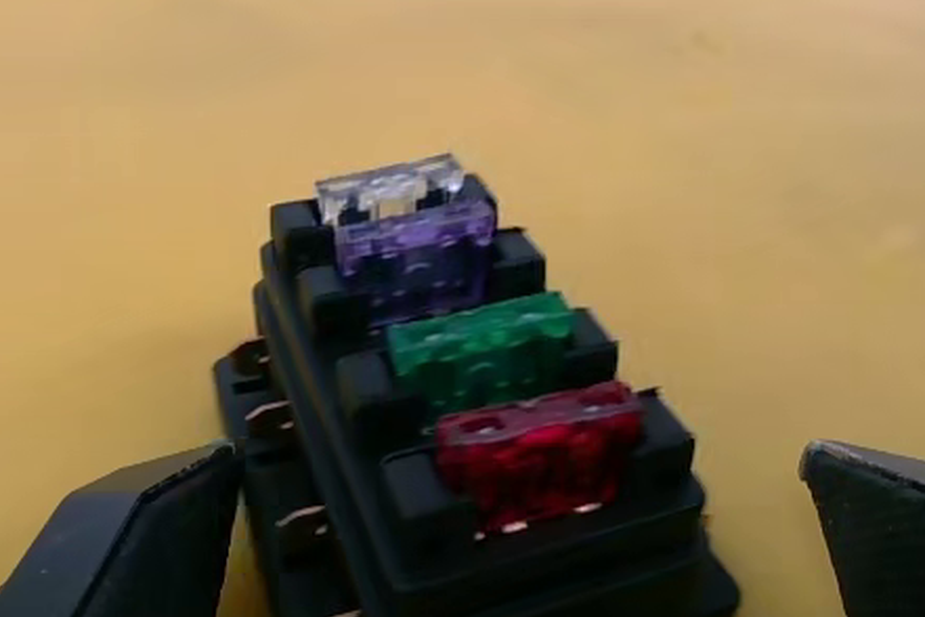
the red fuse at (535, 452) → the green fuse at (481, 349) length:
1.4 centimeters
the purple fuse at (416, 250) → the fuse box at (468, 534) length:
3.9 centimeters
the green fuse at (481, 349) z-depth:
9.1 centimeters
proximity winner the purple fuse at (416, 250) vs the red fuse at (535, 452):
the red fuse
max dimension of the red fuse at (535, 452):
2.1 centimeters
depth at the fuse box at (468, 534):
8.5 centimeters
